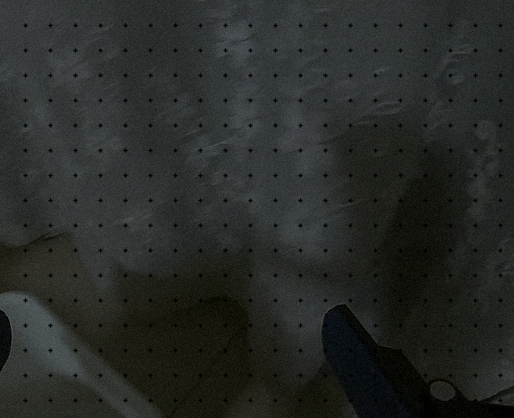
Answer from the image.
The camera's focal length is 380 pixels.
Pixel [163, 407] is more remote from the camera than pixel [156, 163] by 13 centimeters.
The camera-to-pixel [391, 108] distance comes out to 15 centimeters.
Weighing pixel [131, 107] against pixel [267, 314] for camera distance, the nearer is pixel [131, 107].
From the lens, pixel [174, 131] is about 33 centimeters away.
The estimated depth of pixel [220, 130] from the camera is 35 centimeters.
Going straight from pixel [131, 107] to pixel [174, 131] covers 5 centimeters.
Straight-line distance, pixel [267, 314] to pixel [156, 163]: 17 centimeters.
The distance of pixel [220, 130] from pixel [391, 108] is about 22 centimeters.
